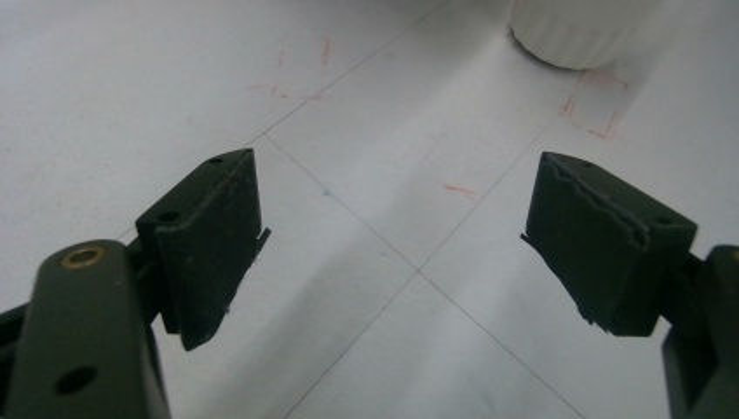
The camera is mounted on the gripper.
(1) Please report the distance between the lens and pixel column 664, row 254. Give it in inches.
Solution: I'd say 2.7 inches.
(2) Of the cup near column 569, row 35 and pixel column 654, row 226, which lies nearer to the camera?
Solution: I'd say pixel column 654, row 226.
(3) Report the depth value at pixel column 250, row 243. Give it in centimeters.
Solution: It's roughly 9.9 centimeters from the lens.
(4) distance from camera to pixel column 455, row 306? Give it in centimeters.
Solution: It's roughly 14.3 centimeters from the lens.
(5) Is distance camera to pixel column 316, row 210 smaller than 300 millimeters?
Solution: yep
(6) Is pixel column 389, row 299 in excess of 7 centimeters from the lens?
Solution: yep
